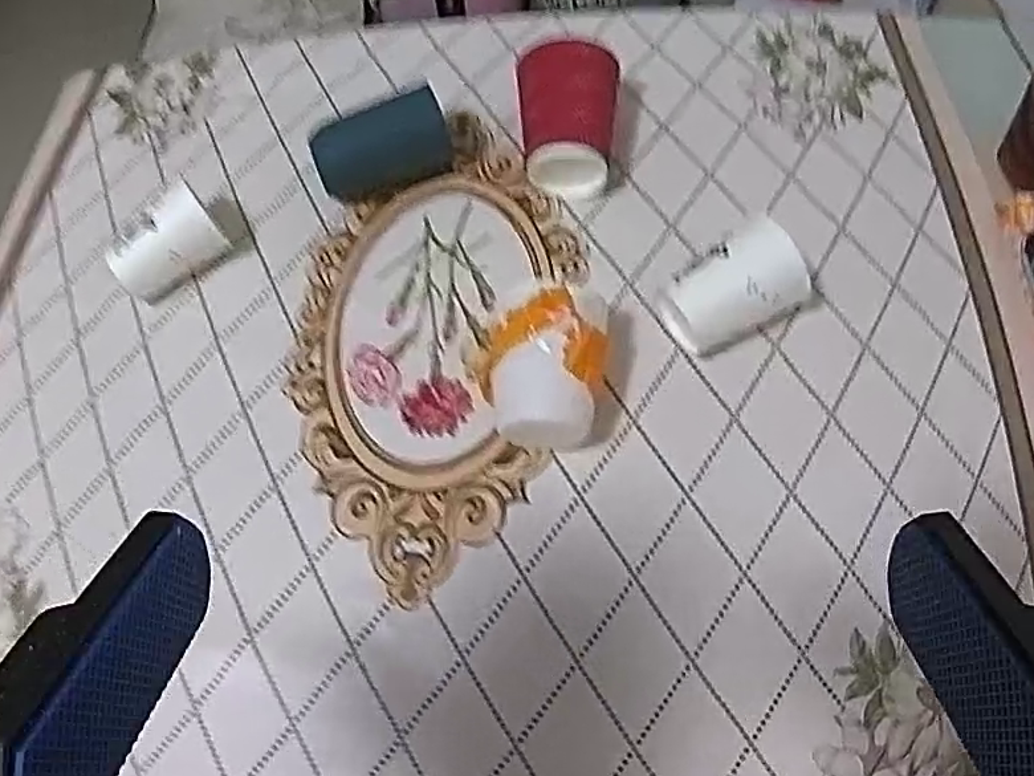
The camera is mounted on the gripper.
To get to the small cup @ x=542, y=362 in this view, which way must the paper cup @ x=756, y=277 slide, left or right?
Left.

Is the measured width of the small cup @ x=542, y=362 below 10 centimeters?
Yes.

